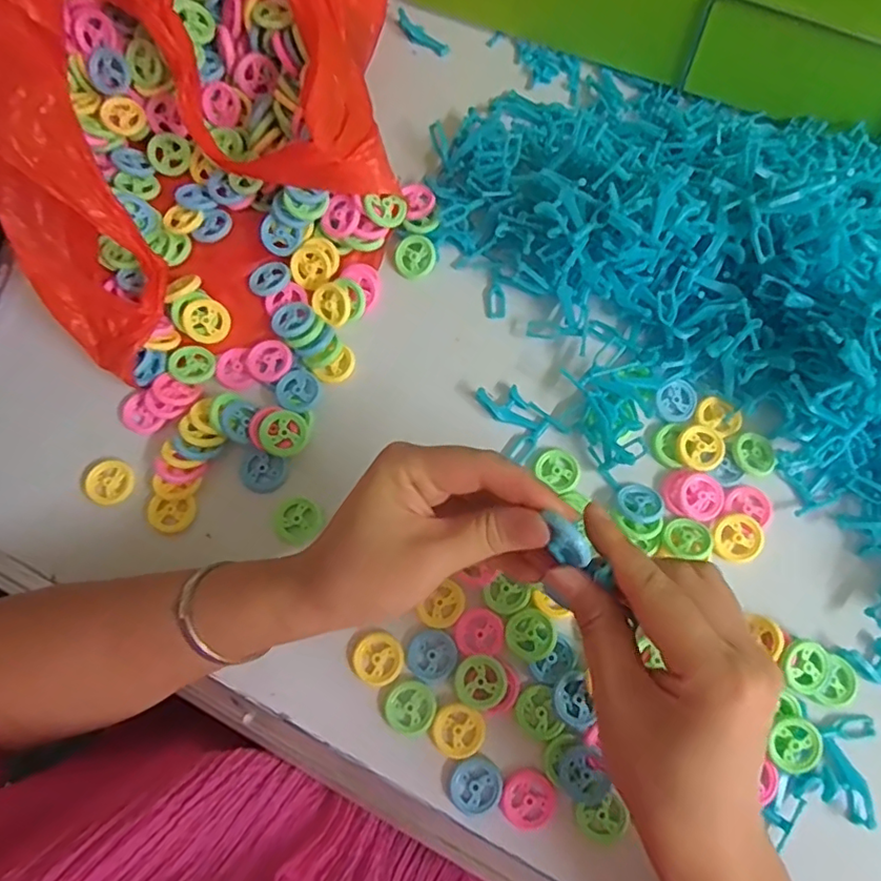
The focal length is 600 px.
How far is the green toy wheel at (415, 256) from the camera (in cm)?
41.8
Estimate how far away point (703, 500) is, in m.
0.367
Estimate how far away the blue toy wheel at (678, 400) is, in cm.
39.1
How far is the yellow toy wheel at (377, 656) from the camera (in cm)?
35.0
